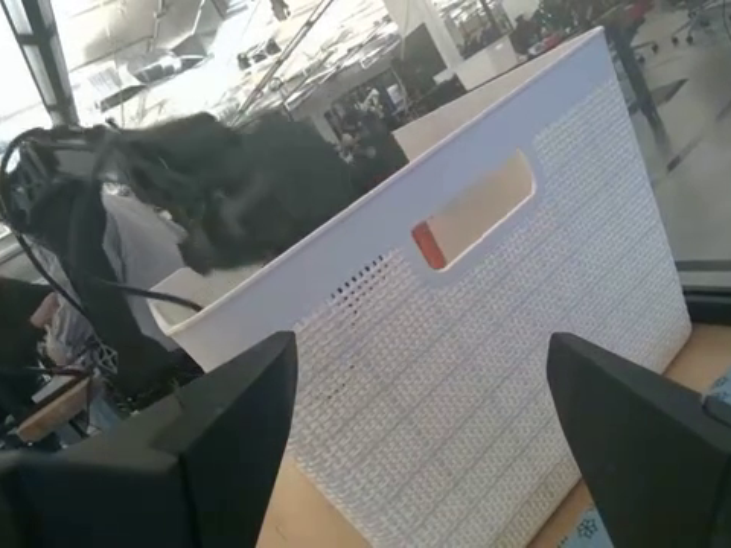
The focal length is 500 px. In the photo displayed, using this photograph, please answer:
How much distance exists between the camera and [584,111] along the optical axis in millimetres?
264

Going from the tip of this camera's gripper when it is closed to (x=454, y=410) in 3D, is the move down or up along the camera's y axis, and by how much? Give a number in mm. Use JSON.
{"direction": "down", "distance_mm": 49}

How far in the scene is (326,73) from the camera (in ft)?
13.54

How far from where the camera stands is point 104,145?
0.41 metres

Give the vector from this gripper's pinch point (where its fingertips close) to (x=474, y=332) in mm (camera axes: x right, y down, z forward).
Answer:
(39, 11, 134)

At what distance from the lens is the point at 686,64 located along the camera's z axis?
2.90m

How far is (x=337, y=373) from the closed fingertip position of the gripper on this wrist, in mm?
110

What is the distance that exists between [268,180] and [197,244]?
3.75 inches

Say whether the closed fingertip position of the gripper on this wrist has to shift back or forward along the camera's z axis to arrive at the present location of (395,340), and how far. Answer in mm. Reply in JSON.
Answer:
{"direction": "forward", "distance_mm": 114}

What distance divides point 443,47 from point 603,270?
3.69 metres

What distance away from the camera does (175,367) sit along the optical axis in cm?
71.7

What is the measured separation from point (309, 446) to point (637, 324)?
0.21 m

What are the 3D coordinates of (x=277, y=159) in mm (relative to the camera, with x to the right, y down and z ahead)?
(-54, -71, 307)

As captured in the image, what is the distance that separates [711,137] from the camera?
2.66 meters

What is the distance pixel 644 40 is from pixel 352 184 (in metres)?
3.39

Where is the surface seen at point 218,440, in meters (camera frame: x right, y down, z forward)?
(-0.019, 0.021, 0.063)

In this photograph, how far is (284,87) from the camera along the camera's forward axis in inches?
171.52

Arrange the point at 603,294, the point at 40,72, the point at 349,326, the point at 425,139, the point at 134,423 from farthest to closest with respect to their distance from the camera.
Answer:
the point at 40,72
the point at 425,139
the point at 603,294
the point at 349,326
the point at 134,423

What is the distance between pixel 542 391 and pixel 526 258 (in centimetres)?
7.6

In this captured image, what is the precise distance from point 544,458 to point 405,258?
0.15 m

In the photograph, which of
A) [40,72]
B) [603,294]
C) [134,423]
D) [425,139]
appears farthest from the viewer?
[40,72]

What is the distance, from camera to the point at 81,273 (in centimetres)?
58.2

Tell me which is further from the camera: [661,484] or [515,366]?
[515,366]

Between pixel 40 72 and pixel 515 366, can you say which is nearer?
pixel 515 366

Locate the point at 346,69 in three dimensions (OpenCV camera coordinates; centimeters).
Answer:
(-15.3, -168.0, 403.5)

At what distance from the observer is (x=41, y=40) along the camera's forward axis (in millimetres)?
2716
